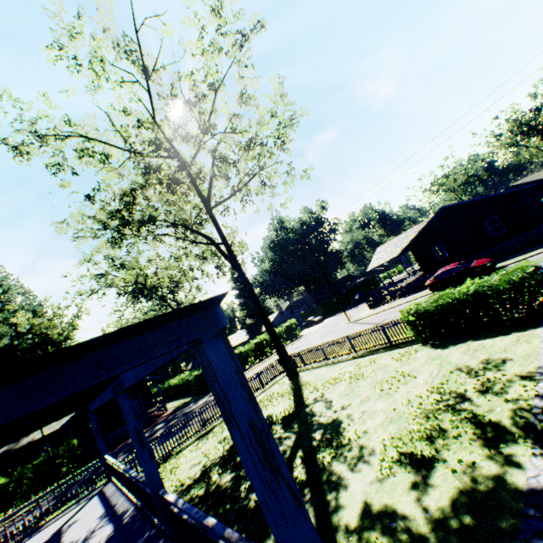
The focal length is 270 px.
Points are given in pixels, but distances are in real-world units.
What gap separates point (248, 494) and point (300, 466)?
5.63 ft

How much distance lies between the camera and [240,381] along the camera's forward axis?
230 centimetres

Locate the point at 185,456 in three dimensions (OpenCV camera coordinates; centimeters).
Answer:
(-439, 945, 1384)

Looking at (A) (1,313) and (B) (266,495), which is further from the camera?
(A) (1,313)

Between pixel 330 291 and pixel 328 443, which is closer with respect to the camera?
pixel 328 443

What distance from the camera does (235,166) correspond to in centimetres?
1608

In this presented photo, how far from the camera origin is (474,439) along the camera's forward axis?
5660 millimetres

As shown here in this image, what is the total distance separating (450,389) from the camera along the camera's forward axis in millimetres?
8008

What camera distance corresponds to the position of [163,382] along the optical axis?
256 ft

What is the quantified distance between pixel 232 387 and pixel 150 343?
0.75 metres

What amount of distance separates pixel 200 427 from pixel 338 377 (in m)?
9.53

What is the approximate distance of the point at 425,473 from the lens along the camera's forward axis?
18.0ft

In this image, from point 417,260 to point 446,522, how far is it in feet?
97.6

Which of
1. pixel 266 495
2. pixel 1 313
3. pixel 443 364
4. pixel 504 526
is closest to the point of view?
pixel 266 495

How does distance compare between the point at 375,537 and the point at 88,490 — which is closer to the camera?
the point at 375,537

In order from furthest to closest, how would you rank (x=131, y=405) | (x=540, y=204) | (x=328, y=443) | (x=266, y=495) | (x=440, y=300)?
(x=540, y=204) → (x=440, y=300) → (x=328, y=443) → (x=131, y=405) → (x=266, y=495)

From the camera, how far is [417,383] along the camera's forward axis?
30.5 ft

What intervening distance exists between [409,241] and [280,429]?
25729 mm

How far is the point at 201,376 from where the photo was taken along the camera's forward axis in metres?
34.2

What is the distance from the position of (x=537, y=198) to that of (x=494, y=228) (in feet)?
23.1

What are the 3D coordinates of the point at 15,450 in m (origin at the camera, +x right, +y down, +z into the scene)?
(-29.12, 20.43, 30.91)

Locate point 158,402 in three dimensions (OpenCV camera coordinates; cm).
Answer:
(-1518, 1756, 3638)

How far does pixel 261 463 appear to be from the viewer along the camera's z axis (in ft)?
6.95
